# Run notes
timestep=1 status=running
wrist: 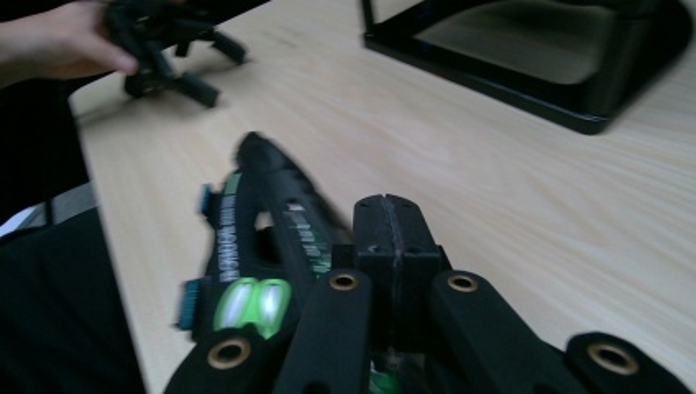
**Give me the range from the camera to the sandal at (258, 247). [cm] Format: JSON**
{"result_cm": 14.8}

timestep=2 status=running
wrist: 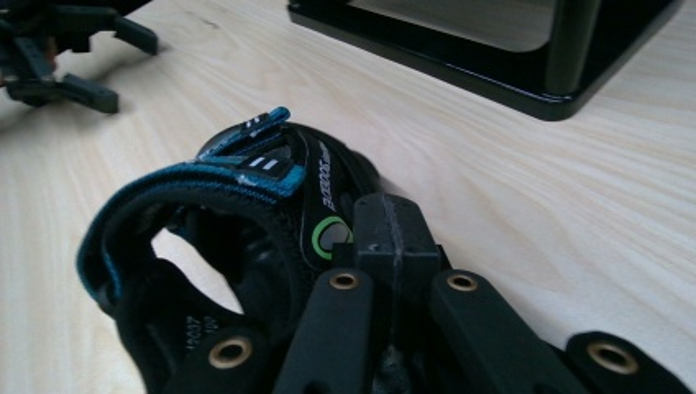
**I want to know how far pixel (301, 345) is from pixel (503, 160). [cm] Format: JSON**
{"result_cm": 15.9}

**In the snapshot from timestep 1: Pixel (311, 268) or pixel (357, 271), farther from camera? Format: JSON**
{"result": "pixel (311, 268)"}

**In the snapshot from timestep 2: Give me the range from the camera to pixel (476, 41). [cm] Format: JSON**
{"result_cm": 22.4}

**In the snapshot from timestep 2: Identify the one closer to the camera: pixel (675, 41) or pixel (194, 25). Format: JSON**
{"result": "pixel (675, 41)"}

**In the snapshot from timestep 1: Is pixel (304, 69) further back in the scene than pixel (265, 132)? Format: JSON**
{"result": true}

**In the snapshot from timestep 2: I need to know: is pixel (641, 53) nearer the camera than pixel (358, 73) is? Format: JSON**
{"result": true}

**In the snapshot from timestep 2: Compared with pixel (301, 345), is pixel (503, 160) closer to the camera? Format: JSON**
{"result": false}

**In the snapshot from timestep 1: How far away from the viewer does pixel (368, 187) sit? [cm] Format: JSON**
{"result_cm": 26.0}

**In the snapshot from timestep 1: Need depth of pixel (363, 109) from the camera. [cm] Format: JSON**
{"result_cm": 32.7}

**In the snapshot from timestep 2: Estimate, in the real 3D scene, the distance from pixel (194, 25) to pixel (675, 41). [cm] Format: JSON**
{"result_cm": 42.4}

